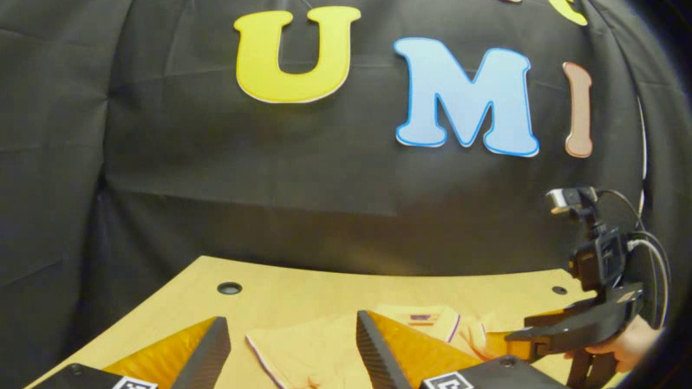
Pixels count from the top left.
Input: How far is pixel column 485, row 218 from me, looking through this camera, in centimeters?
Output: 69.3
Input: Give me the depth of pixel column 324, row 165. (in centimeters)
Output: 69.0
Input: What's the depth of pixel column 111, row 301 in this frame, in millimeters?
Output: 696
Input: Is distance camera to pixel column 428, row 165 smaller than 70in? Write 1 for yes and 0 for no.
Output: 1
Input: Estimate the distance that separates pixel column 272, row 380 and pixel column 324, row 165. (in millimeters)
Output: 549
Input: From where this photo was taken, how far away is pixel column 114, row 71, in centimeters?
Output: 66.1
